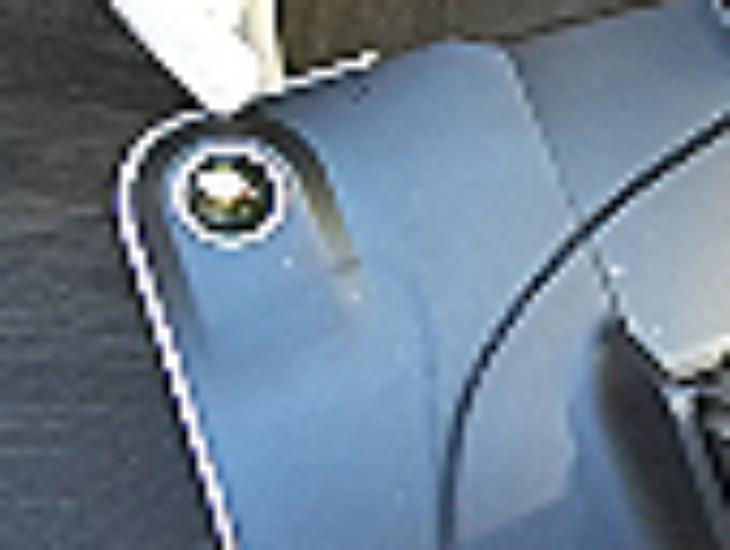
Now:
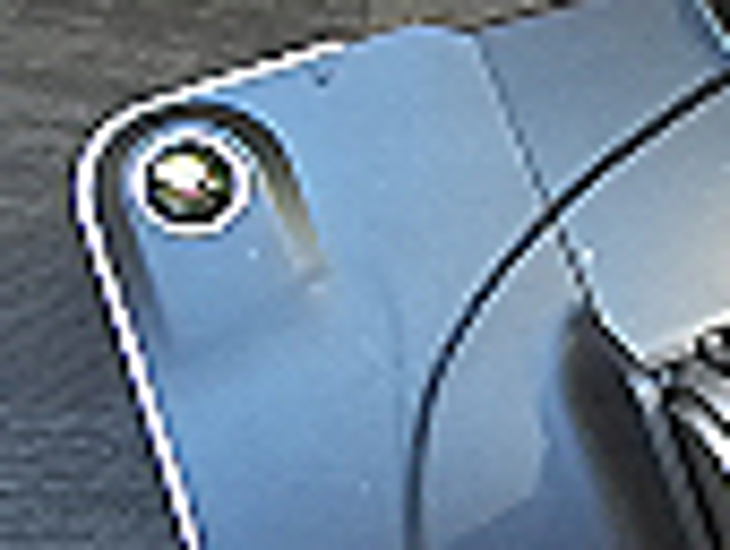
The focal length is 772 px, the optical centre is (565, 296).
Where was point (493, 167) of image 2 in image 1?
[528, 183]
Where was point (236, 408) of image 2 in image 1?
[274, 416]
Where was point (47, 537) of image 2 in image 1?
[69, 543]
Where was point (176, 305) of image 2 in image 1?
[215, 315]
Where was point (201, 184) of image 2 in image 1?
[243, 194]
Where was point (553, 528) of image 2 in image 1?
[585, 538]
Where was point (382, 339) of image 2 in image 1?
[417, 349]
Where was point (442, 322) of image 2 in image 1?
[476, 333]
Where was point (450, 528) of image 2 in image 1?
[482, 533]
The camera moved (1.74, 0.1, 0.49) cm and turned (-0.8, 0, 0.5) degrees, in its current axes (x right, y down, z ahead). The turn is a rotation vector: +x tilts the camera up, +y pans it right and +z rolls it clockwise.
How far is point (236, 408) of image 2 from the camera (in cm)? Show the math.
In image 1: (274, 416)
Lens distortion: small
Without the rotation = (274, 416) rotated by (0.8, 0, -0.5) degrees = (276, 408)
Parallax in x = 276 - 236 = 40 px
Pixels from centre = 276 - 565 = -289 px
Depth = (focal length × move right - pixels from centre × move ahead) / parallax = (772 × 1.74 - (-289) × 0.49) / 40 = (1343.28 - (-141.61)) / 40 = 1484.89 / 40 = 37.1 cm
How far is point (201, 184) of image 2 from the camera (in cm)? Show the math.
In image 1: (243, 194)
Lens distortion: small
Without the rotation = (243, 194) rotated by (0.8, 0, -0.5) degrees = (241, 186)
Parallax in x = 241 - 201 = 40 px
Pixels from centre = 241 - 565 = -324 px
Depth = (focal length × move right - pixels from centre × move ahead) / parallax = (772 × 1.74 - (-324) × 0.49) / 40 = (1343.28 - (-158.76)) / 40 = 1502.04 / 40 = 37.6 cm
